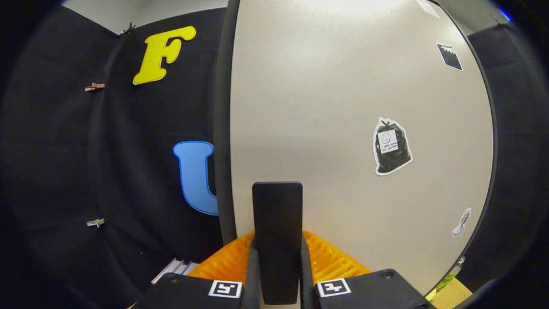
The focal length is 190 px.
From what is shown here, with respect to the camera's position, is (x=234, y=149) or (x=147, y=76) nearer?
(x=234, y=149)

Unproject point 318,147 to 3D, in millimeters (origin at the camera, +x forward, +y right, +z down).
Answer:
(150, 35, -6)

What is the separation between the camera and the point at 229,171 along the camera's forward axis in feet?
0.50

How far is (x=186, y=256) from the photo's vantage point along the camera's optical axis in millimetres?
639

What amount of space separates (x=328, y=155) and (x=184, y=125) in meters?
0.60

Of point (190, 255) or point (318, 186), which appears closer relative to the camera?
point (318, 186)

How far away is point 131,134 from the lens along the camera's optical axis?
2.018 feet

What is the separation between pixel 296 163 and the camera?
0.493 feet

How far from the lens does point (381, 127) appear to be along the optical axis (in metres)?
0.15

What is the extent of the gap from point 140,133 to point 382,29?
0.80 meters

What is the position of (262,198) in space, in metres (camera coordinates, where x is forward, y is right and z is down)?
(0.118, -0.008, 0.032)

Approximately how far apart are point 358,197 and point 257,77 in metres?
0.14

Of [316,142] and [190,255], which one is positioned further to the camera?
[190,255]

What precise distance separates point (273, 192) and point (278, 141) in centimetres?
5.1

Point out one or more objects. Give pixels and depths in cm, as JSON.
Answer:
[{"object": "shoe cabinet door", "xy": [345, 107], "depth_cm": 14.8}, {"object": "black upright bar handle", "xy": [277, 207], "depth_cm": 11.8}, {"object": "black cloth wall", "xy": [152, 165], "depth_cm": 63.1}]

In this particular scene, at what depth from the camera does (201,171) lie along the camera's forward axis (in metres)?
0.63

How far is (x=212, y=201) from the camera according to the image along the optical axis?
0.63 m

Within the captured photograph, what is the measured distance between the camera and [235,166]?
0.491 feet
